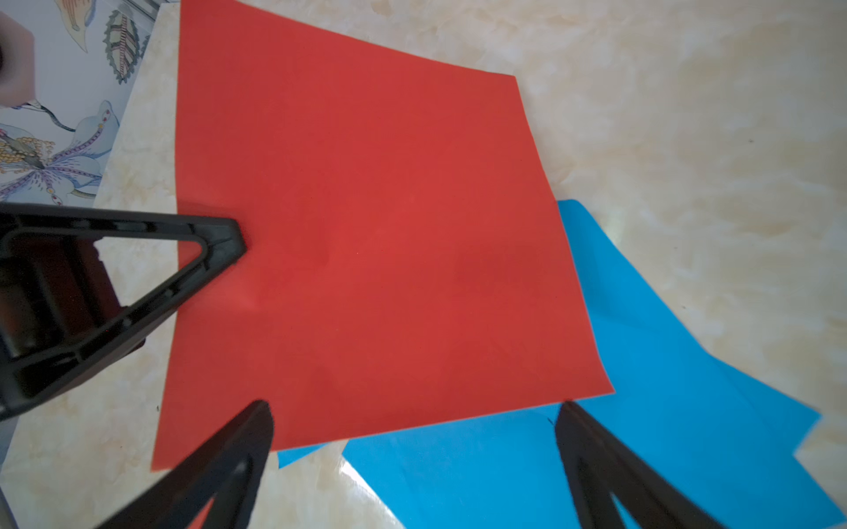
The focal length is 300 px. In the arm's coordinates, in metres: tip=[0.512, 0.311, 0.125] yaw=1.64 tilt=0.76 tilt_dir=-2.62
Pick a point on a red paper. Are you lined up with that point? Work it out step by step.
Red paper: at (395, 311)
Going straight down, the gripper lands at: (478, 375)
Gap right in the image ≈ -0.025 m
Gap up in the image ≈ 0.035 m
Image right, in the arm's axes = (cos(yaw), sin(yaw)) = (cos(1.64), sin(1.64)) = (-0.069, 0.998)
Image up, in the arm's axes = (-sin(yaw), cos(yaw)) = (-0.998, -0.069)
Move = gap right × image right + gap up × image up = -0.025 × (-0.069, 0.998) + 0.035 × (-0.998, -0.069) = (-0.033, -0.027) m
Target = tip + move = (0.512, 0.311) + (-0.033, -0.027) = (0.479, 0.284) m
Distance to move = √((-0.033)² + (-0.027)²) = 0.043 m
Lined up (within 0.02 m)? 0.043 ≥ 0.02, so no
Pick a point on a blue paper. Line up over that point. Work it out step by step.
Blue paper: at (474, 472)
Going straight down, the gripper lands at: (478, 375)
Gap right in the image ≈ -0.004 m
Gap up in the image ≈ -0.053 m
Image right, in the arm's axes = (cos(yaw), sin(yaw)) = (cos(1.64), sin(1.64)) = (-0.069, 0.998)
Image up, in the arm's axes = (-sin(yaw), cos(yaw)) = (-0.998, -0.069)
Move = gap right × image right + gap up × image up = -0.004 × (-0.069, 0.998) + (-0.053) × (-0.998, -0.069) = (0.053, 0.000) m
Target = tip + move = (0.512, 0.311) + (0.053, 0.000) = (0.565, 0.311) m
Distance to move = √(0.053² + 0.000²) = 0.053 m
Lined up before the move (within 0.02 m)? 0.053 ≥ 0.02, so no
